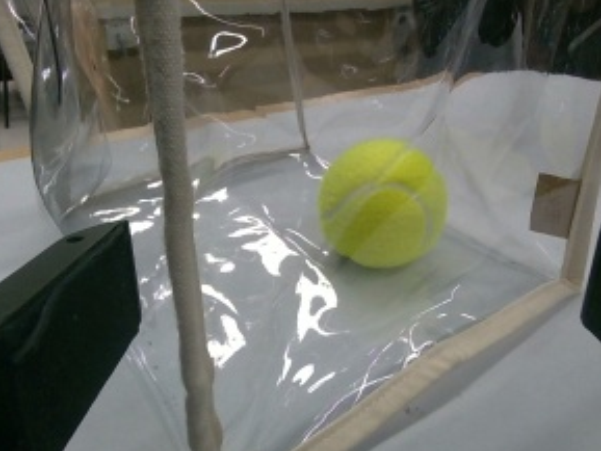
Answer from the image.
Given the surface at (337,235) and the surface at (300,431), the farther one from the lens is the surface at (337,235).
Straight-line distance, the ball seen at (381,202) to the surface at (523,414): 4.3 in.
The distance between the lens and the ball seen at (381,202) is 8.7 in.
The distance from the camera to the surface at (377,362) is 7.7 in.
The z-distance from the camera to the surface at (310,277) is 9.7 in.
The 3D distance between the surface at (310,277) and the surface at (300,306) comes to 0.9 in.
